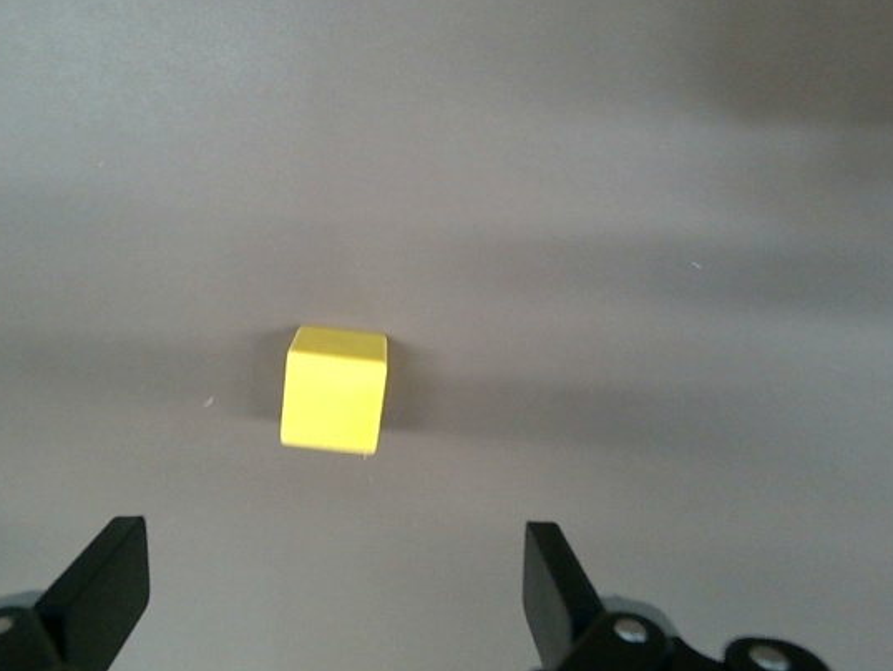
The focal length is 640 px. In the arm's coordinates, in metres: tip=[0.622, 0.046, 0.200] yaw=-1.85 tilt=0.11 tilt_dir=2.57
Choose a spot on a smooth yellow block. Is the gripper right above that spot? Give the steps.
Smooth yellow block: pixel (337, 367)
Going straight down, the gripper lands at: (371, 338)
Error right in the picture ≈ -0.016 m
Error up in the picture ≈ -0.008 m
Picture right, in the arm's axes = (cos(yaw), sin(yaw)) = (cos(-1.85), sin(-1.85)) = (-0.276, -0.961)
Picture up, in the arm's axes = (-sin(yaw), cos(yaw)) = (0.961, -0.276)
Move = error right × picture right + error up × picture up = -0.016 × (-0.276, -0.961) + (-0.008) × (0.961, -0.276) = (-0.003, 0.018) m
Target = tip + move = (0.622, 0.046) + (-0.003, 0.018) = (0.619, 0.064) m
Length of the move = √((-0.003)² + 0.018²) = 0.018 m
Lined up (within 0.02 m)? 0.018 < 0.02, so yes
